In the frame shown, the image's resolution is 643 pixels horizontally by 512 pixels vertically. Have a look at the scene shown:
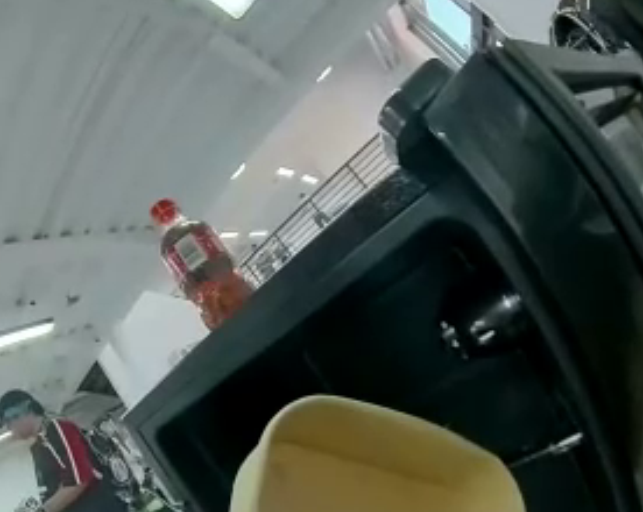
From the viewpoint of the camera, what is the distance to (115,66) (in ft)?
5.691

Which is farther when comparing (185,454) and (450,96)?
(185,454)

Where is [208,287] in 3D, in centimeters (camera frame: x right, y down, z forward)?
(-10.5, 2.7, 31.9)

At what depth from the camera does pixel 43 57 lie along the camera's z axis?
136.3 cm

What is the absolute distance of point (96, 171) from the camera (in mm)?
2191

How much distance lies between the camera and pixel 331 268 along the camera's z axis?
21.0 cm

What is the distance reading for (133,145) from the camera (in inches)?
90.69

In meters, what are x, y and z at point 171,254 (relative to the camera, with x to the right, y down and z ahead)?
(-0.144, -0.006, 0.327)

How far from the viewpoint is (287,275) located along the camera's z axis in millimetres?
219

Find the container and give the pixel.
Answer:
(394,482)

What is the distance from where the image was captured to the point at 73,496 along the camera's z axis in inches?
40.42

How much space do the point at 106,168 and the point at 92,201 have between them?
0.304 metres

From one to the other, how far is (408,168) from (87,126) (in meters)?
2.338

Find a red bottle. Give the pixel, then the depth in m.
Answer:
[192, 254], 0.322 m

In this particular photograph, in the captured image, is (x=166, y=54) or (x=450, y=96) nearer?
(x=450, y=96)

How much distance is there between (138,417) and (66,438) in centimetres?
151.2

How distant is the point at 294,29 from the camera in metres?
2.527

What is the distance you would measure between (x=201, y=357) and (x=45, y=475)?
1619 millimetres

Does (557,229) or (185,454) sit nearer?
(557,229)
